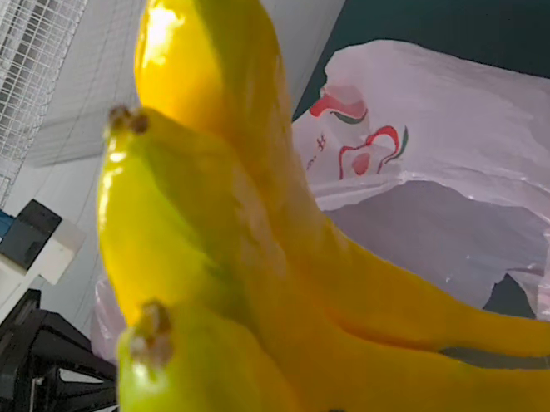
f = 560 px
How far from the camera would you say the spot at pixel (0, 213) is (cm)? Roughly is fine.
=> Approximately 37 cm
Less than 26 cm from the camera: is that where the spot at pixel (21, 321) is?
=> Nope
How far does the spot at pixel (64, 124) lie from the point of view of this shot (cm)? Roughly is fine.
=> Approximately 75 cm
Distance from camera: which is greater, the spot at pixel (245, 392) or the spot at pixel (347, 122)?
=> The spot at pixel (347, 122)
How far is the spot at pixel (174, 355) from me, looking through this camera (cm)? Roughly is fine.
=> Approximately 7 cm
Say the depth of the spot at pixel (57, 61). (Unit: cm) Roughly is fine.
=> Approximately 71 cm
